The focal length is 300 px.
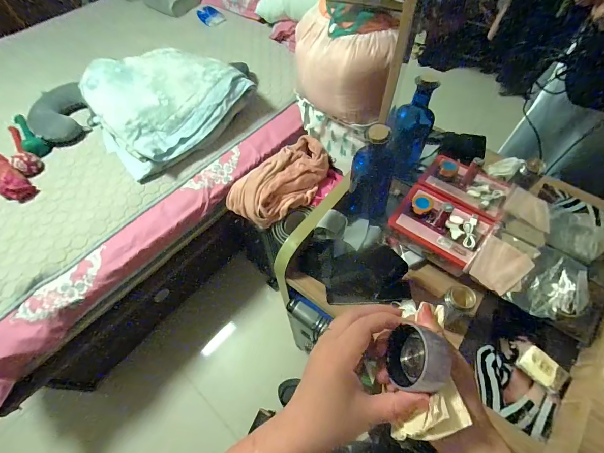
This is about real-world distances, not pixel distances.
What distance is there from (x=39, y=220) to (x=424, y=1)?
2.23m

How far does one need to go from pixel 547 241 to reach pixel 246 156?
97.1 cm

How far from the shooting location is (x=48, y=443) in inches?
49.03

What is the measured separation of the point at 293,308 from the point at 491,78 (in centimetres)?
205.4

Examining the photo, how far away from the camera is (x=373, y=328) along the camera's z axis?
0.915 feet

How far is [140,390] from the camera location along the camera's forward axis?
4.391 feet

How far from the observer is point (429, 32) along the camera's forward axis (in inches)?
76.16

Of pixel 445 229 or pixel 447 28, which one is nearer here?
pixel 445 229

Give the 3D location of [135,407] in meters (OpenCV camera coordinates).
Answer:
(-0.726, 0.790, 1.329)

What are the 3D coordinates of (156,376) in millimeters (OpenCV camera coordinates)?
(-660, 683, 1386)

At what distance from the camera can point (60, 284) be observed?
0.96m

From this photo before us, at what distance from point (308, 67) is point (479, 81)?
173.5 centimetres

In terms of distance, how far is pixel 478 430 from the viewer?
10.34 inches

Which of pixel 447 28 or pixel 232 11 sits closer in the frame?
pixel 232 11

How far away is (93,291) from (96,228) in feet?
0.69

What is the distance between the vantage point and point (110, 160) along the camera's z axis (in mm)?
1171

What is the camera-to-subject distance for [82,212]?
1046mm

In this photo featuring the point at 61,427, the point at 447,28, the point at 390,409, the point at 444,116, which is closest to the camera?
the point at 390,409

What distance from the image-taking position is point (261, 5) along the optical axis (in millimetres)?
1418

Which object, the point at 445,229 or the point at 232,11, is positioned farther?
the point at 232,11

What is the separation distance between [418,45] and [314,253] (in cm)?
198.7

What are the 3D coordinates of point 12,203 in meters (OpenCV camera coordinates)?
(-1.027, -0.082, 1.081)

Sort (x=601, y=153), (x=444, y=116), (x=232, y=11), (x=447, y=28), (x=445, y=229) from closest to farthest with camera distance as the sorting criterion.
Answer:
(x=445, y=229), (x=601, y=153), (x=232, y=11), (x=447, y=28), (x=444, y=116)
